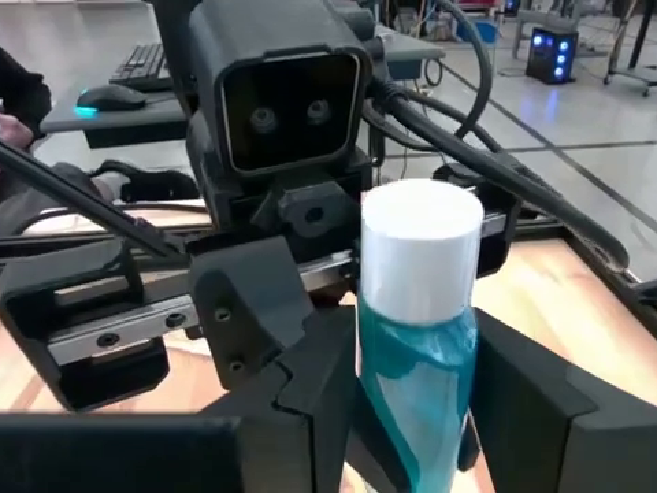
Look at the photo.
Prompt: Between the bottle near [419, 343] and the point at [642, 249], which is nearer the lens?
(A) the point at [642, 249]
(B) the bottle near [419, 343]
Response: (B)

Prompt: Please report the distance between the lens and the point at [426, 469].
(A) 97 millimetres
(B) 204 millimetres
Response: (A)

Prompt: How far away does the point at [219, 97] sit from the point where this was shot?
(A) 88 millimetres
(B) 125 millimetres
Response: (B)

Prompt: Is it the case that the point at [122, 366] lies farther from the camera than the point at [485, 364]?
(A) No
(B) Yes
Response: (B)

Prompt: farther from camera: the point at [264, 286] or the point at [449, 273]?
(A) the point at [449, 273]
(B) the point at [264, 286]
Response: (B)

Prompt: Determine the distance from the point at [219, 97] to the bottle near [419, 343].
(A) 87 millimetres
(B) 51 millimetres
(C) 148 millimetres
(D) 30 millimetres
Response: (A)

